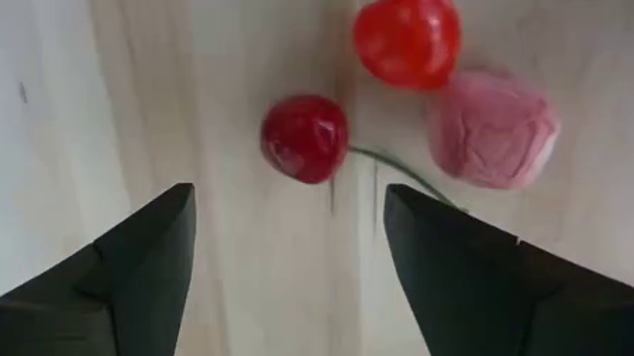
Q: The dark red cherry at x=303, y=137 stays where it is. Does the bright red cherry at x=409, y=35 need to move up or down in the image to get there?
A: down
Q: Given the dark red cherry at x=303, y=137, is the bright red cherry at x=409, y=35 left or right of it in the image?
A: right
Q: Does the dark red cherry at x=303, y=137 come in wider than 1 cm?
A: yes
